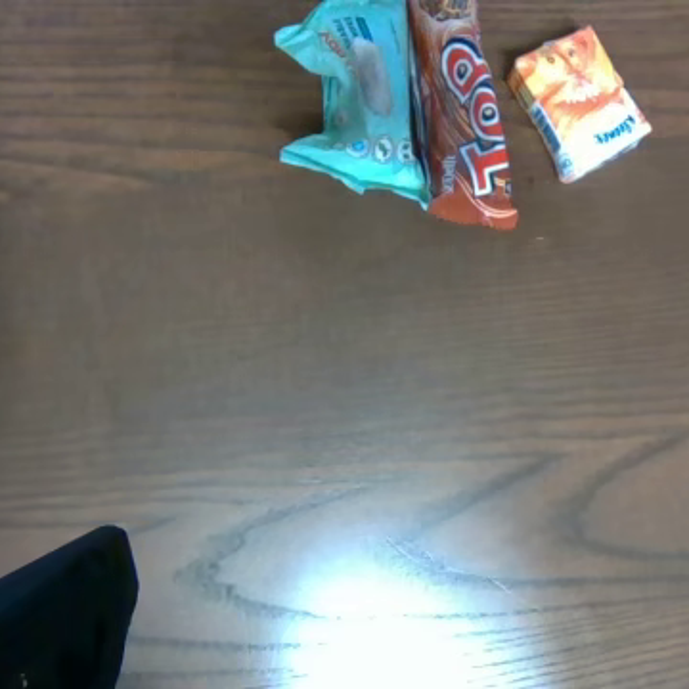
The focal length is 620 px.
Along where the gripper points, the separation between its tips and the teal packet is 28.1 cm.
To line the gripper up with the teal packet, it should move 3.8 cm left and 7.0 cm up.
